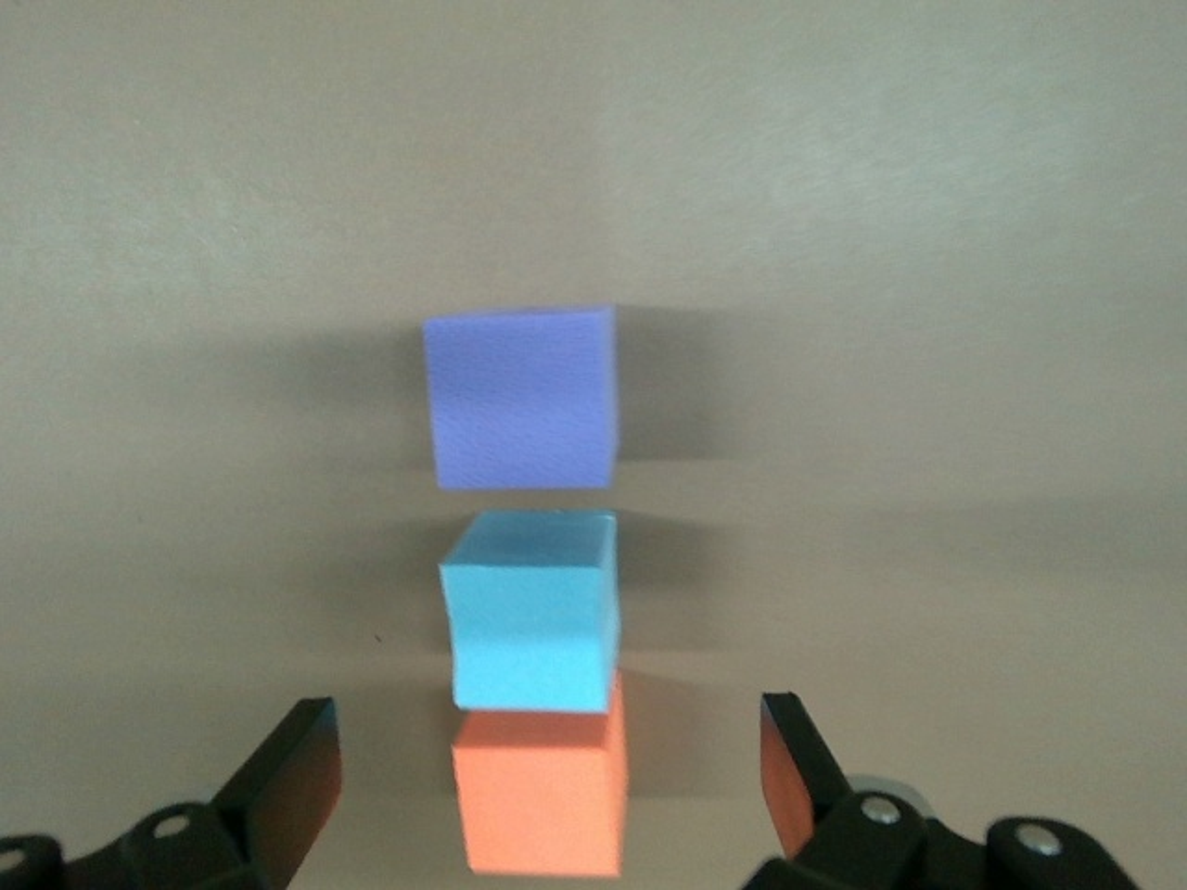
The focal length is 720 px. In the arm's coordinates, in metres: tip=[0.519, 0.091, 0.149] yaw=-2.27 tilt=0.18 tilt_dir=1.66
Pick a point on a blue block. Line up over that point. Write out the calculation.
Blue block: at (529, 575)
Where the gripper would land: (598, 551)
Error right in the picture ~ -0.022 m
Error up in the picture ~ -0.004 m
Picture right, in the arm's axes = (cos(yaw), sin(yaw)) = (cos(-2.27), sin(-2.27)) = (-0.644, -0.765)
Picture up, in the arm's axes = (-sin(yaw), cos(yaw)) = (0.765, -0.644)
Move = error right * picture right + error up * picture up = -0.022 * (-0.644, -0.765) + (-0.004) * (0.765, -0.644) = (0.011, 0.019) m
Target = tip + move = (0.519, 0.091) + (0.011, 0.019) = (0.530, 0.110) m
Distance to move = sqrt(0.011**2 + 0.019**2) = 0.022 m
Lined up before moving (within 0.02 m)? 0.022 >= 0.02, so no
